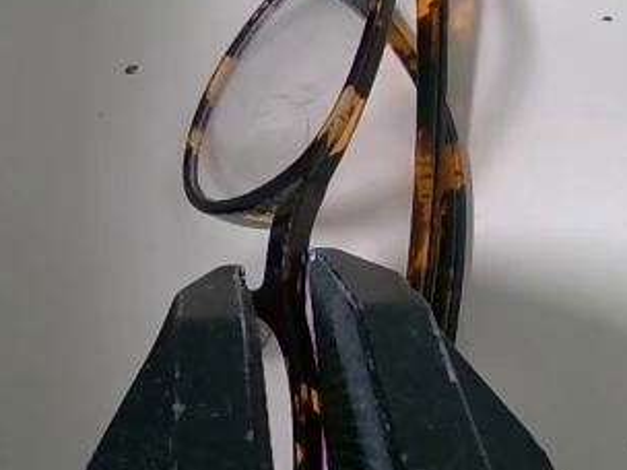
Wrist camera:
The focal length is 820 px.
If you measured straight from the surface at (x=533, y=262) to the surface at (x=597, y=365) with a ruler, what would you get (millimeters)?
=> 17 millimeters.
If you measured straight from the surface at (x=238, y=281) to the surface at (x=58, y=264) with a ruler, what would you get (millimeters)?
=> 80 millimeters.
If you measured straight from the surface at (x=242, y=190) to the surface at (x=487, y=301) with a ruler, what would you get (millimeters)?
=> 43 millimeters.
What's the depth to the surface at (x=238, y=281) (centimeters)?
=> 8.7 centimeters.
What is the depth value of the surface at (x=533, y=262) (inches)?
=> 4.9 inches.
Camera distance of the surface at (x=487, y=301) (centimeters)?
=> 12.4 centimeters.
